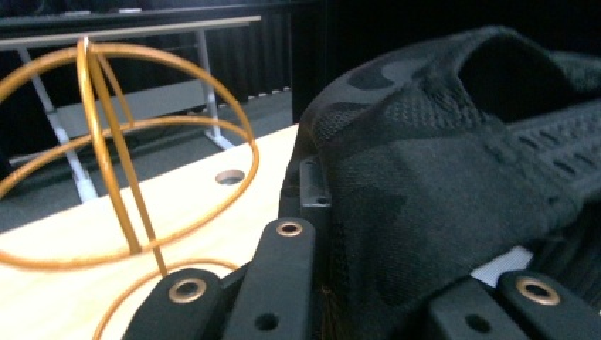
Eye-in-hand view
What is the distance between the camera and pixel (299, 106)? Answer: about 165.1 cm
Depth comparison between pixel (125, 85) and pixel (262, 166): which is farther? Answer: pixel (125, 85)
Could you check which is nearer to the camera, pixel (169, 27) or pixel (180, 218)? Answer: pixel (180, 218)
Which is closer to the camera if you compare pixel (319, 47) and pixel (24, 318)? Answer: pixel (24, 318)
Pixel (319, 47) from pixel (262, 166), distance? Answer: about 104.1 cm
